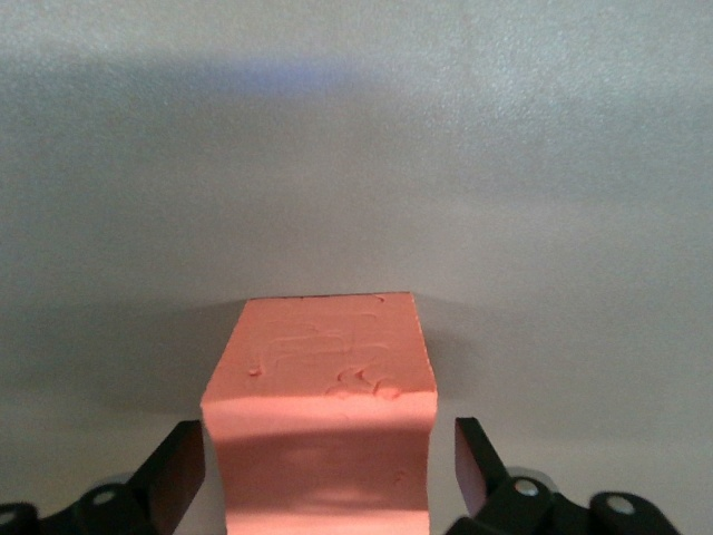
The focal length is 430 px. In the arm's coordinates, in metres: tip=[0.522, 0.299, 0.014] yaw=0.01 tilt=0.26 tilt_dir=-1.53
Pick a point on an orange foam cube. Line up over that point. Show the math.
Orange foam cube: at (318, 380)
Where the gripper would land: (330, 426)
Gap right in the picture ≈ -0.001 m
Gap up in the picture ≈ 0.047 m
Picture right, in the arm's axes = (cos(yaw), sin(yaw)) = (cos(0.01), sin(0.01)) = (1.000, 0.010)
Picture up, in the arm's axes = (-sin(yaw), cos(yaw)) = (-0.010, 1.000)
Move = gap right × picture right + gap up × picture up = -0.001 × (1.000, 0.010) + 0.047 × (-0.010, 1.000) = (-0.001, 0.047) m
Target = tip + move = (0.522, 0.299) + (-0.001, 0.047) = (0.521, 0.346) m
Distance to move = √((-0.001)² + 0.047²) = 0.047 m
Lined up to begin with (within 0.02 m)? 0.047 ≥ 0.02, so no
